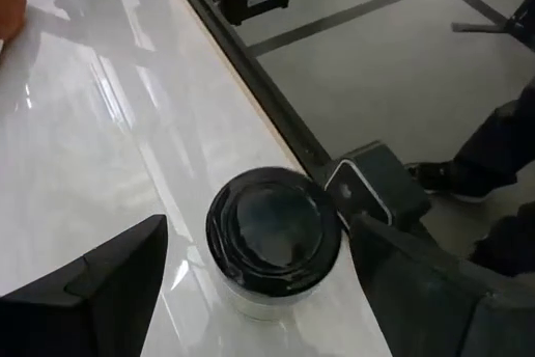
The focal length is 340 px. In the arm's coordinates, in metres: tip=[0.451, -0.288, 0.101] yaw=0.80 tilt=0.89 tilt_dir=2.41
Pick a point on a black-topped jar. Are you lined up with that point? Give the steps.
Black-topped jar: pixel (273, 232)
Where the gripper would land if lowered vertically: (262, 234)
Error right in the image ≈ 0.004 m
Error up in the image ≈ 0.001 m
Image right, in the arm's axes = (cos(yaw), sin(yaw)) = (cos(0.80), sin(0.80)) = (0.697, 0.717)
Image up, in the arm's axes = (-sin(yaw), cos(yaw)) = (-0.717, 0.697)
Move = error right · image right + error up · image up = 0.004 · (0.697, 0.717) + 0.001 · (-0.717, 0.697) = (0.002, 0.004) m
New position = tip + move = (0.451, -0.288) + (0.002, 0.004) = (0.453, -0.284) m
Length of the move = √(0.002² + 0.004²) = 0.004 m
Lined up (within 0.02 m)? 0.004 < 0.02, so yes
